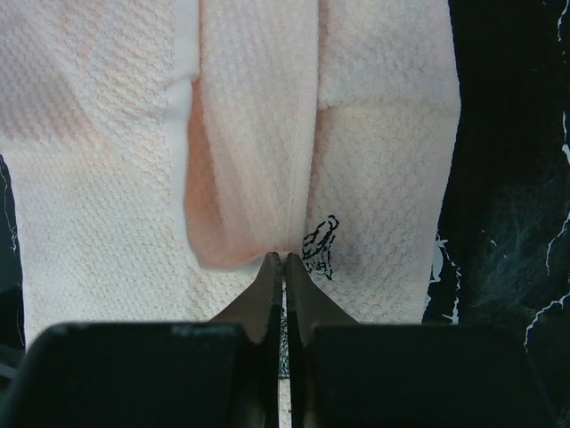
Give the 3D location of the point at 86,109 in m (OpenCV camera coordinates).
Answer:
(-0.092, -0.049, 0.157)

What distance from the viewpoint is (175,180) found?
155mm

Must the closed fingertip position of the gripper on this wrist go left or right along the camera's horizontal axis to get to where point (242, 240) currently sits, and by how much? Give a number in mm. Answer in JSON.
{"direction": "left", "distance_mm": 19}

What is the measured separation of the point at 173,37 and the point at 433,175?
117 millimetres

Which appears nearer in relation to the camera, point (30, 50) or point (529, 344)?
point (529, 344)

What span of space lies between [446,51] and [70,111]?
0.165m

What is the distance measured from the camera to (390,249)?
0.444 ft

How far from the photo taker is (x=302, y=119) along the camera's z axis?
134mm

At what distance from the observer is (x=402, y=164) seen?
129mm

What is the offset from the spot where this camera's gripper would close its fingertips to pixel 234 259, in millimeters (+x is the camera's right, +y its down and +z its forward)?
(-23, 0, 11)

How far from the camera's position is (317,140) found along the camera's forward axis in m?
0.136

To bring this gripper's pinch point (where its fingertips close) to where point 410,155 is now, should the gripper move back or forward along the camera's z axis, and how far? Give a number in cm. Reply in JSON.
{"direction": "back", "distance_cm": 2.2}

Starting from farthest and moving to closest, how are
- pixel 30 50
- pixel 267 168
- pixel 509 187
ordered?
pixel 30 50
pixel 267 168
pixel 509 187

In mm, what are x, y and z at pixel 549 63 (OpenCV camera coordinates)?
(84, -49, 111)

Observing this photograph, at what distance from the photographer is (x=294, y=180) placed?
14.0cm

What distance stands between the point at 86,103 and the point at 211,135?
6.1 centimetres

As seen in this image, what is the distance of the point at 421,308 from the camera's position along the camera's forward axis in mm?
136

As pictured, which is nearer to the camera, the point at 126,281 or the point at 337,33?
the point at 337,33

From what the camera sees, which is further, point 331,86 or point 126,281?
point 126,281

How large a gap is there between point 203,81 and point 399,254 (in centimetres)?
10.6

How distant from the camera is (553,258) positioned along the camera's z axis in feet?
0.390

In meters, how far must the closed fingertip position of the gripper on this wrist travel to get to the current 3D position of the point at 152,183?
0.071

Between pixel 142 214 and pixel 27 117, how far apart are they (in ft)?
0.242

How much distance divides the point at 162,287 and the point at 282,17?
0.447 feet

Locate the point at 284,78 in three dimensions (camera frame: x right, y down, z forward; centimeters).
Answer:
(-0.2, -5.4, 13.4)

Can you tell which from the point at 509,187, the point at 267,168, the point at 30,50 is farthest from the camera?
the point at 30,50

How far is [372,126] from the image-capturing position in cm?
12.9
